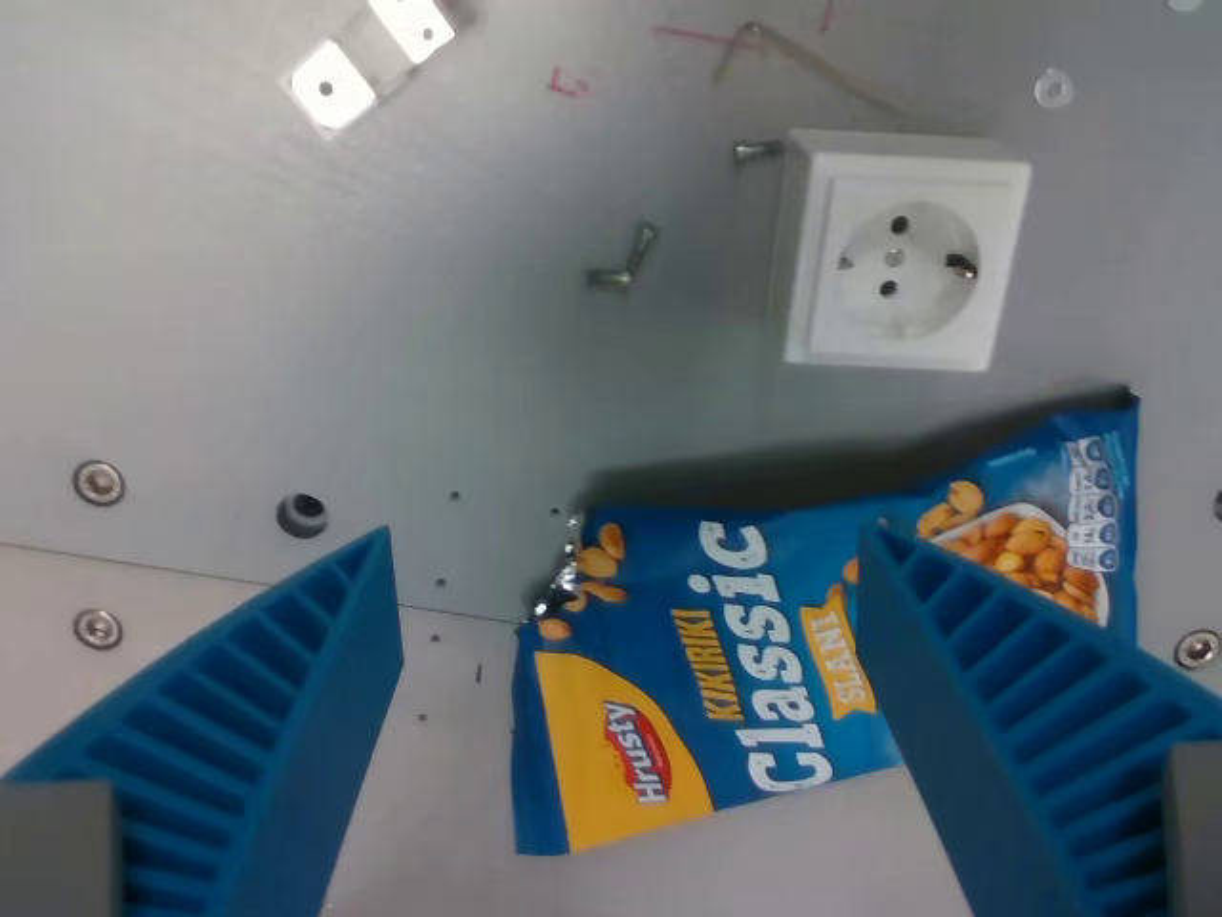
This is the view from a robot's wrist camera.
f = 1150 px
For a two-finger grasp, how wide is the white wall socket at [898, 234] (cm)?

Approximately 7 centimetres

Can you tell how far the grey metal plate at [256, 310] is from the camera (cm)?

Approximately 39 centimetres

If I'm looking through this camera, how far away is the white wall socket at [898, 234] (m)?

Approximately 0.34 metres

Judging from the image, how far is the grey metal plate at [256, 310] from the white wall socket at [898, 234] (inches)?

Approximately 8 inches

